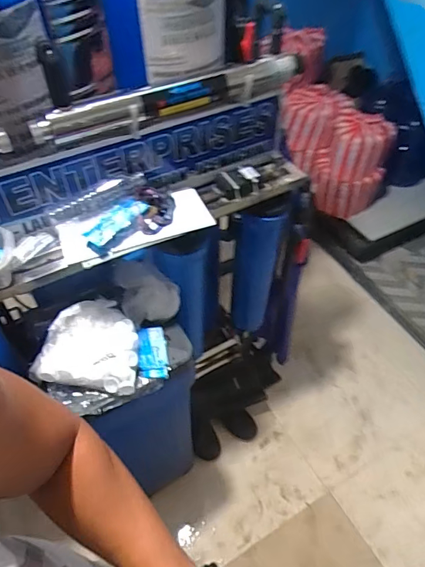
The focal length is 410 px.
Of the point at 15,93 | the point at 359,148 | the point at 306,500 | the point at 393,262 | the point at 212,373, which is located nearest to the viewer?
the point at 15,93

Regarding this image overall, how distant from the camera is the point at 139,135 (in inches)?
31.54

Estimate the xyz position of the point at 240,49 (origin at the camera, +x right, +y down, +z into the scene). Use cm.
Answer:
(6.7, -54.7, 97.3)

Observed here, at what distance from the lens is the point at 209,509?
1.404 meters

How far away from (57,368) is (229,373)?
0.913 metres

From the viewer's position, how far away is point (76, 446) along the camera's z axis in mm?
413

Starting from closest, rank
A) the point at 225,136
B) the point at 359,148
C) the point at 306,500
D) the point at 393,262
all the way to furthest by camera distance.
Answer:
the point at 225,136 → the point at 306,500 → the point at 359,148 → the point at 393,262

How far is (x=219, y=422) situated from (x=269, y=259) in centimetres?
73.7

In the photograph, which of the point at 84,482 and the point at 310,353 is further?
the point at 310,353

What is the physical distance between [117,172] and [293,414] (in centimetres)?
118.8

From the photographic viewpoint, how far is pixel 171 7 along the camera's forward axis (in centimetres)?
74.8

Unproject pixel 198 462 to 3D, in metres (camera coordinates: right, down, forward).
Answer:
(-0.053, 0.661, 1.499)

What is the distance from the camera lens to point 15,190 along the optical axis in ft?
2.475

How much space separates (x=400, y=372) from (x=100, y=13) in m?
1.684

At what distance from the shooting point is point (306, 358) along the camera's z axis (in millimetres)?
1730

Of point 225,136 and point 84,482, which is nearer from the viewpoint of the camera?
point 84,482

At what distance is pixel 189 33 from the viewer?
0.795 m

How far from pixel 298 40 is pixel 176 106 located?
1.364 m

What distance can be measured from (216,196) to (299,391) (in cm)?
104.2

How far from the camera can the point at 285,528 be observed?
1352 millimetres

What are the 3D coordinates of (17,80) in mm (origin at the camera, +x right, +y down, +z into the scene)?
(-330, -342, 705)

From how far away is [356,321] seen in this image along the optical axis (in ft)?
6.119

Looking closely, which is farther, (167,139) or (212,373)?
(212,373)
